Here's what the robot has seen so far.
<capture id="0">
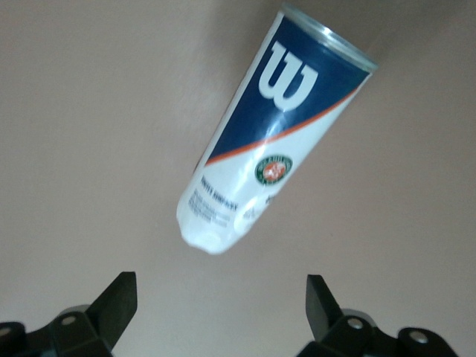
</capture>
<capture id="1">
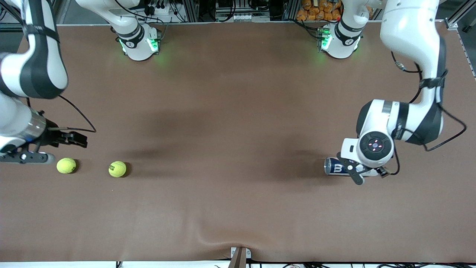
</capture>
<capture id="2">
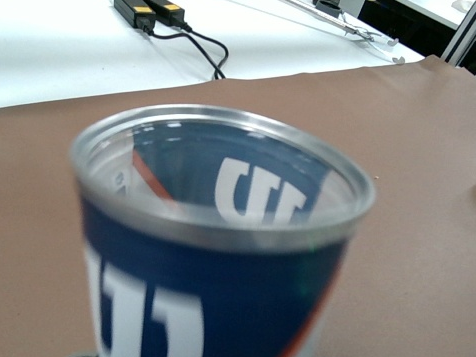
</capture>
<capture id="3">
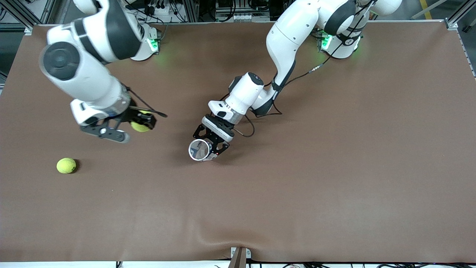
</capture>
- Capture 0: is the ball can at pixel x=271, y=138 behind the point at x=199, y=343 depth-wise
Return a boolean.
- false
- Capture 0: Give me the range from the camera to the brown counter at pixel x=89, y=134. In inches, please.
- The distance from the camera to the brown counter at pixel x=89, y=134 is 11.6 inches.
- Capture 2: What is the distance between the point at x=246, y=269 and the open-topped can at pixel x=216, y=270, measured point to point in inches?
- From the point at x=246, y=269 to the open-topped can at pixel x=216, y=270 it is 0.3 inches.
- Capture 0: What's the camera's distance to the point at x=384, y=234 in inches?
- Measured from the camera, the point at x=384, y=234 is 13.1 inches away.
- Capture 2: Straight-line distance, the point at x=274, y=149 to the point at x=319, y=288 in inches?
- Straight-line distance, the point at x=274, y=149 to the point at x=319, y=288: 2.0 inches.
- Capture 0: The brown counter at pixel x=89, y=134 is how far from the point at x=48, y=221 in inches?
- The straight-line distance between the point at x=48, y=221 and the brown counter at pixel x=89, y=134 is 6.5 inches.
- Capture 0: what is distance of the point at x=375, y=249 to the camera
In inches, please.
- Looking through the camera, the point at x=375, y=249 is about 13.7 inches away.
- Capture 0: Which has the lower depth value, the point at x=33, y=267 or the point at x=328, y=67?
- Looking at the point at x=33, y=267 and the point at x=328, y=67, the camera sits closer to the point at x=328, y=67.
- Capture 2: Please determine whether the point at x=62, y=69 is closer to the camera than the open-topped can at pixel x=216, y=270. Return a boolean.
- false
